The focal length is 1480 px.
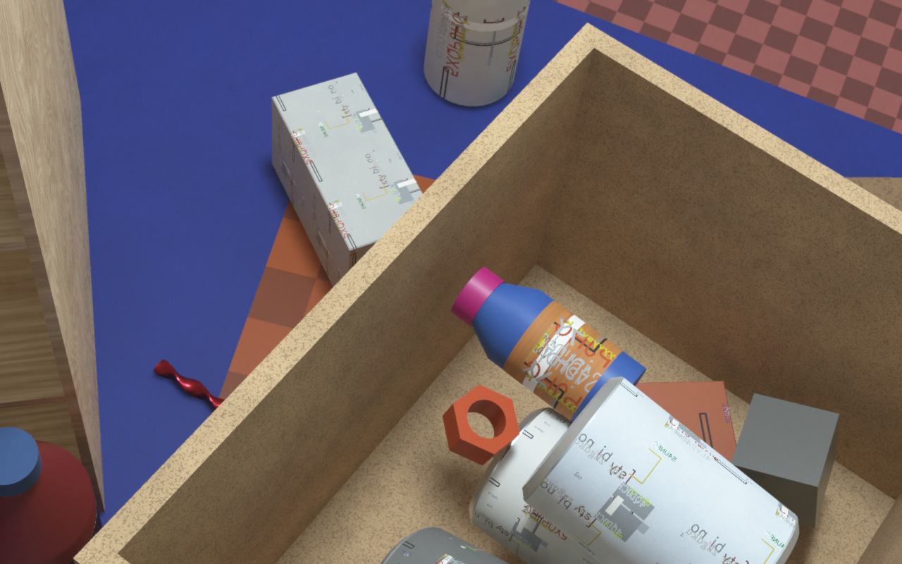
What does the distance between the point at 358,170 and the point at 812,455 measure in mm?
326

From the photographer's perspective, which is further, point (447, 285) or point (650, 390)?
point (650, 390)

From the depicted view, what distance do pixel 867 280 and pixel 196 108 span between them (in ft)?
1.585

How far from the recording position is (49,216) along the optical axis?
69.3 cm

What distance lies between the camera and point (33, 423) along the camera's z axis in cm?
89.0

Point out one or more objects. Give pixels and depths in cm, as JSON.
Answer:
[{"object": "box", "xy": [340, 169], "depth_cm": 93.0}, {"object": "block", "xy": [788, 452], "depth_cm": 83.7}]

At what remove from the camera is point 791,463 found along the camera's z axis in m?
0.833

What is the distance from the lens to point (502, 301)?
0.761 metres

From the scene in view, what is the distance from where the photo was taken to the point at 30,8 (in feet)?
2.299

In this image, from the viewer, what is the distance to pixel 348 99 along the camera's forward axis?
961 mm

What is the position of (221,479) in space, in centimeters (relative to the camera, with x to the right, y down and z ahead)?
(-10.7, 9.2, 68.9)

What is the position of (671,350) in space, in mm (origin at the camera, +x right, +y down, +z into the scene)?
(144, 45, 961)

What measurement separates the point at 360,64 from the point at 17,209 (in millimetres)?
494

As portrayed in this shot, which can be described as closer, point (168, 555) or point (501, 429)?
point (168, 555)

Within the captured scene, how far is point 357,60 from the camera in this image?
107.5 cm

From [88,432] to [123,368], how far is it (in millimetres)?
123

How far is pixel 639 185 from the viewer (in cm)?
86.5

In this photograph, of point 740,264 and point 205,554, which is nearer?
point 205,554
